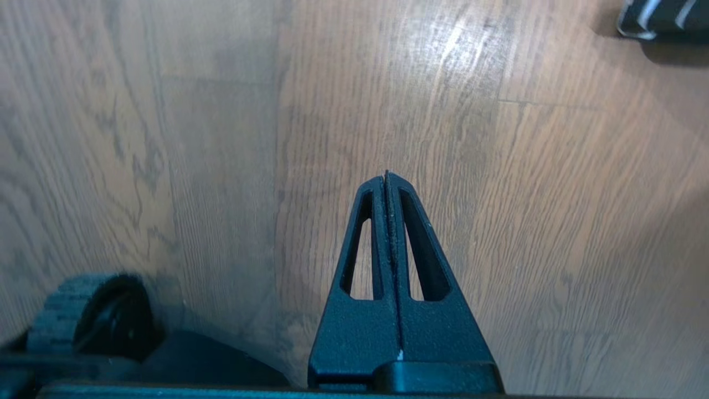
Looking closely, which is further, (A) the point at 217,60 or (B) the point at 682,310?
(B) the point at 682,310

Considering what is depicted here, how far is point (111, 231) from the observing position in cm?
45.9

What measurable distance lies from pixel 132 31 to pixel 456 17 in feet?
1.110

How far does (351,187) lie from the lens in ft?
1.402

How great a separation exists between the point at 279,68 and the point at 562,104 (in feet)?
1.019

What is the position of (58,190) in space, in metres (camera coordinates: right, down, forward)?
(-0.372, -0.013, 0.439)

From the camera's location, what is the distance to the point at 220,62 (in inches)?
14.99

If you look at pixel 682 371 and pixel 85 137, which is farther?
pixel 682 371

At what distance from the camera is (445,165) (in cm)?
41.4

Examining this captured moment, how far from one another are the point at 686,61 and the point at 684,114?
5.7cm

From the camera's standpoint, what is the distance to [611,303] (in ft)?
1.577

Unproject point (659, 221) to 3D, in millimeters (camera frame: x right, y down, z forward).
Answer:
(377, 26, 435)

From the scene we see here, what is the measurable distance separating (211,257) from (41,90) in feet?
0.878

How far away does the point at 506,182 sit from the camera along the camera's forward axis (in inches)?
16.50

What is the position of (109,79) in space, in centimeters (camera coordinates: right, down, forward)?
(-27.3, -13.5, 38.9)

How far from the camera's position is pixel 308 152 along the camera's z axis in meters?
0.413

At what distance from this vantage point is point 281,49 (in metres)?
0.374

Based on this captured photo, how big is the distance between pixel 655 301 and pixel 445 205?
33.0cm

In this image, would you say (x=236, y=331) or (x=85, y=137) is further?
(x=236, y=331)

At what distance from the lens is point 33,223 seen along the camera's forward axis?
45.6 cm

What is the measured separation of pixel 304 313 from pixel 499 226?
11.28 inches
